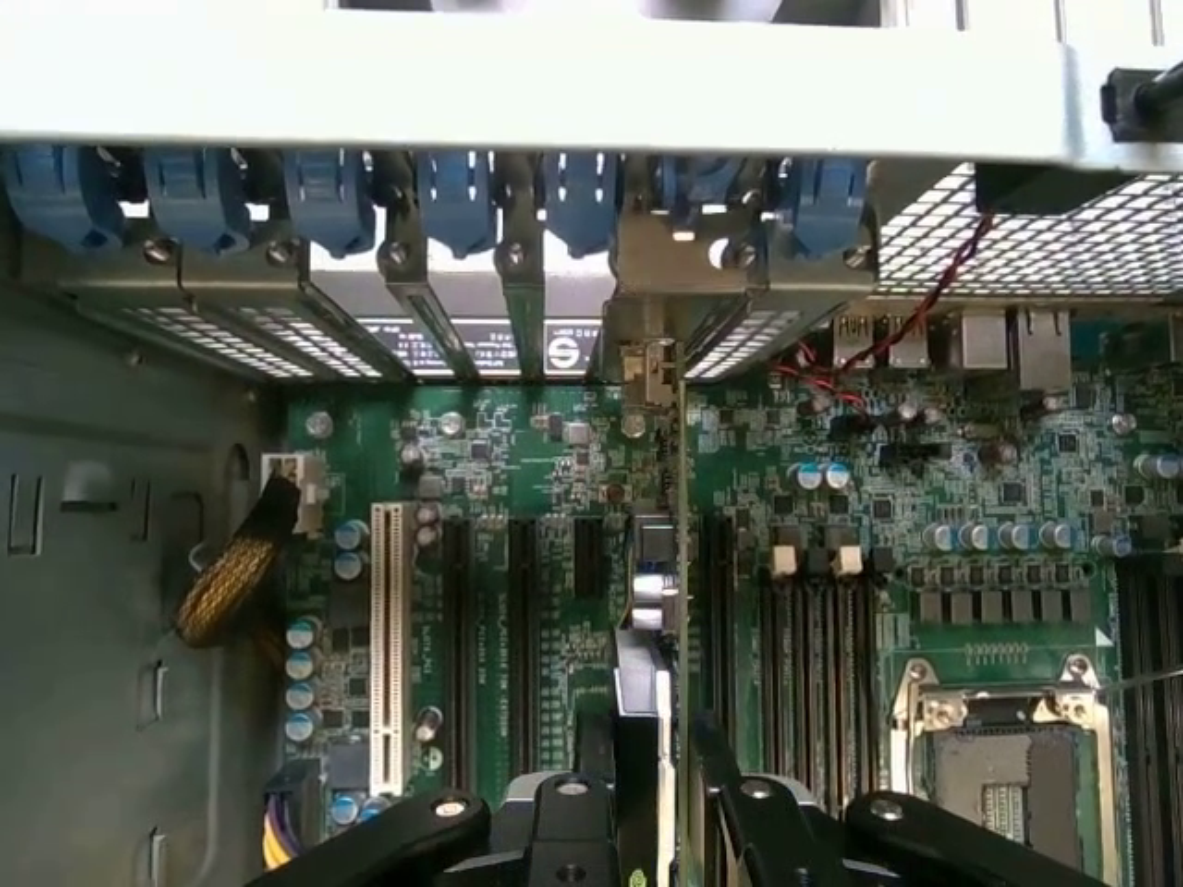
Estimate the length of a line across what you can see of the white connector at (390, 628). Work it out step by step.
Real size ≈ 8.5 cm
Endpoints: (388, 792), (392, 503)
Size in pixels = √((392 − 388)² + (792 − 503)²) = 289 px
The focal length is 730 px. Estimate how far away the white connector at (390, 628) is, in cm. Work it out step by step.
Depth = focal length × real size ÷ size in pixels = 730 × 8.5 ÷ 289 = 21.5 cm
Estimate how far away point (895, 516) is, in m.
0.24
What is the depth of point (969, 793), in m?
0.23
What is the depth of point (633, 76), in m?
0.09
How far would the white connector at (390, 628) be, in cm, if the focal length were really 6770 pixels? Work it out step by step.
Depth = focal length × real size ÷ size in pixels = 6770 × 8.5 ÷ 289 = 199.1 cm
